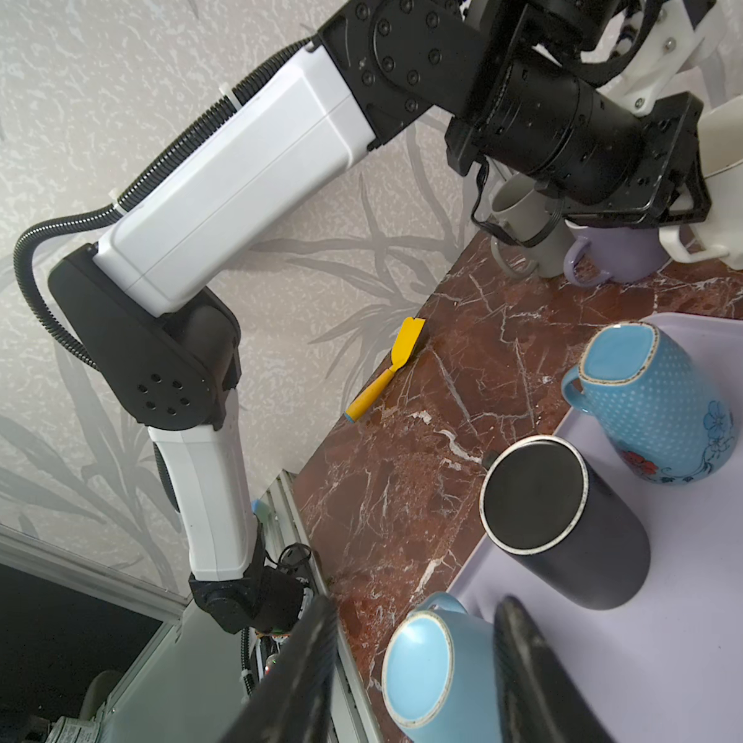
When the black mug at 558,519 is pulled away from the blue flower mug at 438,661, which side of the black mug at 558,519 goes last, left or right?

left

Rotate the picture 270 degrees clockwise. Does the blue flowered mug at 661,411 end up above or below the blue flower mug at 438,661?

above

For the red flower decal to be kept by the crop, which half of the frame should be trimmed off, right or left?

left

